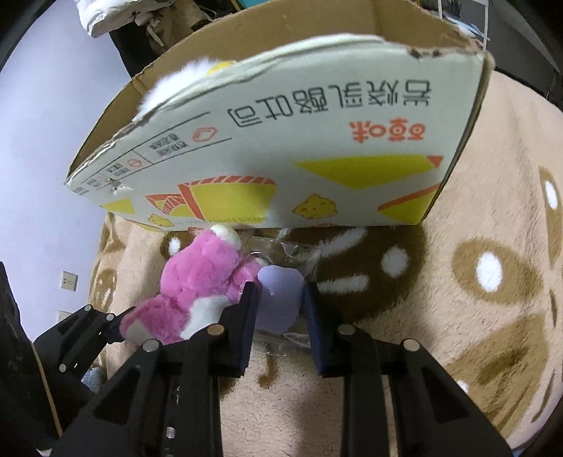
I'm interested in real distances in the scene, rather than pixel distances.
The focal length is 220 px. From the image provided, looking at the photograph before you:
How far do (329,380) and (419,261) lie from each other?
92 mm

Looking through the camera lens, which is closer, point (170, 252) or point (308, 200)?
point (308, 200)

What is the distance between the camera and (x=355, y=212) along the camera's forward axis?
0.358ft

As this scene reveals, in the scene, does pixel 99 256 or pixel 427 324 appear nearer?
pixel 427 324

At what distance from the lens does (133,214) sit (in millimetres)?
151

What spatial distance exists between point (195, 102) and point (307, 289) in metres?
0.096

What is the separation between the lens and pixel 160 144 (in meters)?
0.066

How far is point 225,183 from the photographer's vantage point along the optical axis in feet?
0.308

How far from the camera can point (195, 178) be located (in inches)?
3.54

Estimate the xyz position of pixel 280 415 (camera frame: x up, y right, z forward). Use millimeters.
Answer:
(-127, 0, 112)

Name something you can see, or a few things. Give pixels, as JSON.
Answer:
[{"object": "lilac wall", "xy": [42, 123]}, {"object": "clear plastic bag", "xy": [285, 251]}]

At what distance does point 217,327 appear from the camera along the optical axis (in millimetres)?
77

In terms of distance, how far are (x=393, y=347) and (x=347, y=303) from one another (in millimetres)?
55

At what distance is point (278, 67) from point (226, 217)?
10.7 centimetres

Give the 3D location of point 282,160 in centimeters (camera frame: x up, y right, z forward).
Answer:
(2.6, 0.1, 7.5)

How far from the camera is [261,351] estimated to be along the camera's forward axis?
0.436 ft

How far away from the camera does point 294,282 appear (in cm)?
11.1

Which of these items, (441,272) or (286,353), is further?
(286,353)
